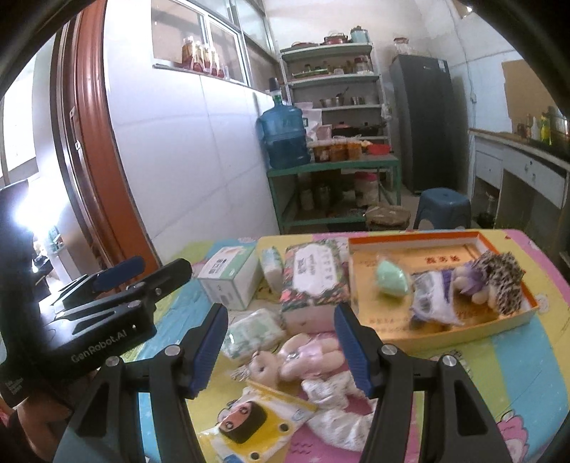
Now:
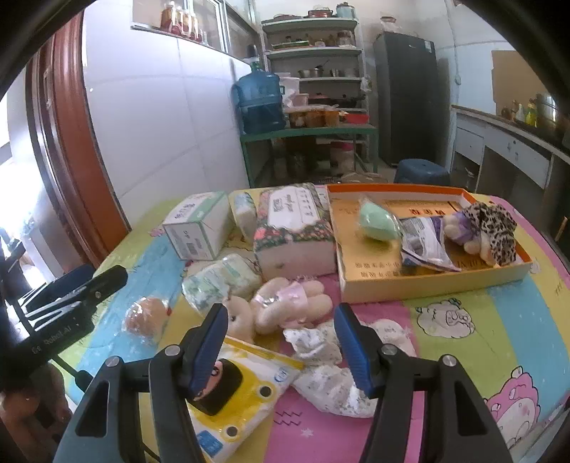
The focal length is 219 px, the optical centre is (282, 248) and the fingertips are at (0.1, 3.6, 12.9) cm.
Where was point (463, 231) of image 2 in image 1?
[472, 284]
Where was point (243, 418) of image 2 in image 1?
[265, 447]
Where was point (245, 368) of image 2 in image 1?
[269, 409]
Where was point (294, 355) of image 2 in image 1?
[309, 401]
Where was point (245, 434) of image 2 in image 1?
[265, 458]
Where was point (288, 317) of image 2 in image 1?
[306, 370]
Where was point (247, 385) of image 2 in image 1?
[269, 422]
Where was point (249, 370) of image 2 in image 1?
[272, 411]
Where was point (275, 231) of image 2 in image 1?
[299, 295]
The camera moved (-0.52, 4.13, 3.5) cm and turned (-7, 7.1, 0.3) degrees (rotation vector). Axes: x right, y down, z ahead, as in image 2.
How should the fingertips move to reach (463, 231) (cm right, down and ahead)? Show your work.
Same point in image 1: (472, 284)
Lens distortion: too large to triangulate
Estimated depth ≈ 21.3 cm
Right of the camera ≈ 23.7 cm
Down from the camera ≈ -2.2 cm
From the fingertips = (right, down, depth) − fingertips = (23.7, -2.2, 21.3) − (0.1, 3.6, 12.9) = (23.6, -5.8, 8.4) cm
If I closed now, would that point be between the fingertips? no
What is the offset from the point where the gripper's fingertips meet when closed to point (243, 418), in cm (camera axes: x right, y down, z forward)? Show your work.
Same point in image 1: (265, 447)
Lens distortion: too large to triangulate
Estimated depth ≈ 12.3 cm
Right of the camera ≈ -2.8 cm
Down from the camera ≈ 12.5 cm
From the fingertips = (right, down, depth) − fingertips = (-2.8, 12.5, 12.3) − (0.1, 3.6, 12.9) = (-2.9, 8.9, -0.6) cm
If I closed now, would that point be between the fingertips? no
